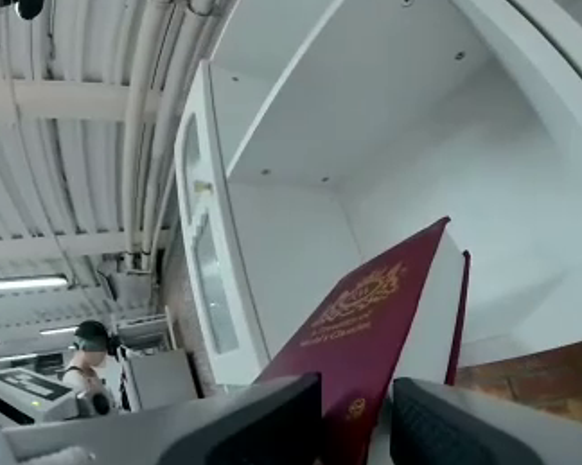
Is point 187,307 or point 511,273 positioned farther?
point 187,307

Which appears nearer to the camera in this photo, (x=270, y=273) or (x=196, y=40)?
(x=270, y=273)

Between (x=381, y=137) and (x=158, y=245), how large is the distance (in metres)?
3.021

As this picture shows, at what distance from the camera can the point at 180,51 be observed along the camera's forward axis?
3.465 ft

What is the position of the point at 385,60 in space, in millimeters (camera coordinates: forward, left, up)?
(286, -103, 211)

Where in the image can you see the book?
(370,333)

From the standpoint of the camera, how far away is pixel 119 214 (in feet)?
8.935

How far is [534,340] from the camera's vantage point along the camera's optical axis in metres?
0.092

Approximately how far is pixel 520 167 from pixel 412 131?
0.187m

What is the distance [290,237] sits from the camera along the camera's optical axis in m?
0.458

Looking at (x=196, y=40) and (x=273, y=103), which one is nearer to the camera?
(x=273, y=103)

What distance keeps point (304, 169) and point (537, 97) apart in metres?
0.367

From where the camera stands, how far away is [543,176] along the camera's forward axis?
240mm

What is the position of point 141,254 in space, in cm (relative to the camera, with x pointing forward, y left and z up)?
(279.8, 157.3, -20.6)

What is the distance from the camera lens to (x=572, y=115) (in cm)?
8.6

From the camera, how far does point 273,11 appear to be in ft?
1.537

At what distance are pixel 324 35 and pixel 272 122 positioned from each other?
5.27 inches

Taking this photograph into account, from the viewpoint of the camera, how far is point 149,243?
2.556m
